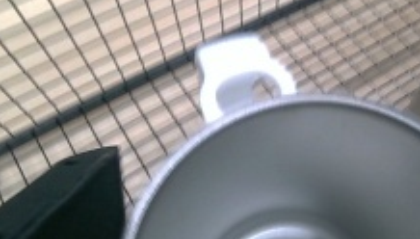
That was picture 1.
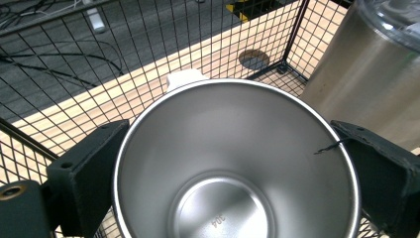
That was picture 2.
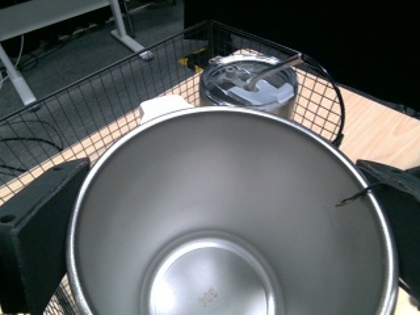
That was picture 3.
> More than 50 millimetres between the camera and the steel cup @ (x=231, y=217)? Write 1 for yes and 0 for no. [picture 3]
1
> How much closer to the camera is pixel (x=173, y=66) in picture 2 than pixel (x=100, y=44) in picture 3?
1633 millimetres
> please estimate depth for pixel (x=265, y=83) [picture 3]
approximately 252 millimetres
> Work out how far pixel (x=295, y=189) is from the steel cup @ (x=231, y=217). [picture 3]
approximately 29 millimetres
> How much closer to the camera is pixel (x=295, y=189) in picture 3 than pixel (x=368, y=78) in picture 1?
134 millimetres
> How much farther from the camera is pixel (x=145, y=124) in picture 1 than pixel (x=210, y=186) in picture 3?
122 millimetres
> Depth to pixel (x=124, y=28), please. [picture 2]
approximately 1388 millimetres
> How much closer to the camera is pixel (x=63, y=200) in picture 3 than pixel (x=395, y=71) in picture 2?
32 millimetres
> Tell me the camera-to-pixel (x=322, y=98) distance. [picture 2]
approximately 151 millimetres
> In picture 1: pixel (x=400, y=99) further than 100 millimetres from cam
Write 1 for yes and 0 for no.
1
